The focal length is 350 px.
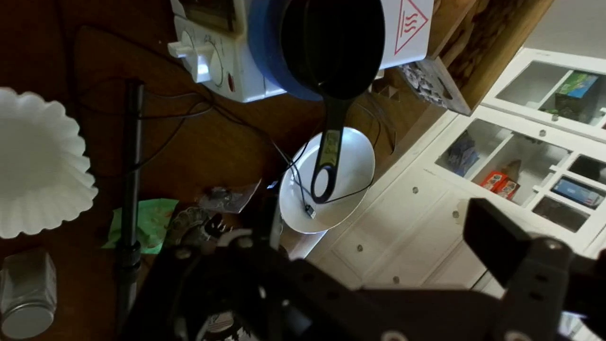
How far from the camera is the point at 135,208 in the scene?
445mm

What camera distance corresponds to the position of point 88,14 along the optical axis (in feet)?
1.208

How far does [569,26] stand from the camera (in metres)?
1.833

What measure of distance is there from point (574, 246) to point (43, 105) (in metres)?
1.815

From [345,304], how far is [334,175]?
0.195 m

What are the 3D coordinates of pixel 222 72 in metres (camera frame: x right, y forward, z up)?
(-0.075, 0.313, 0.090)

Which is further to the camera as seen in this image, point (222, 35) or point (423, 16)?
point (423, 16)

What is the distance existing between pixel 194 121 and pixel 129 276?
235mm

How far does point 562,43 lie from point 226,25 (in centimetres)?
233.3

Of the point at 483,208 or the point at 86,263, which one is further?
the point at 86,263

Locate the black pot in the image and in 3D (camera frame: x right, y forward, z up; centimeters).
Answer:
(338,42), at (2.8, 29.0, 10.8)

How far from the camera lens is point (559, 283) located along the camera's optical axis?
0.291 feet

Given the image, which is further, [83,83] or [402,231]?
[402,231]

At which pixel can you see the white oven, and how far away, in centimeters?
(236, 52), 27.2 centimeters

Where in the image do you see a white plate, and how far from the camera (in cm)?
(357, 163), 68.6 cm

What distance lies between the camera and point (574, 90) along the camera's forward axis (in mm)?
1897

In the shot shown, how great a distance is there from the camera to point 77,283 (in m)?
0.494

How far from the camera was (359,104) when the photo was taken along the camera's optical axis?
64.0 cm

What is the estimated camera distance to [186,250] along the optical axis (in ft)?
0.352

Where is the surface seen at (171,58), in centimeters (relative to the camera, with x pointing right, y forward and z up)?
(-16.7, 43.1, 14.0)
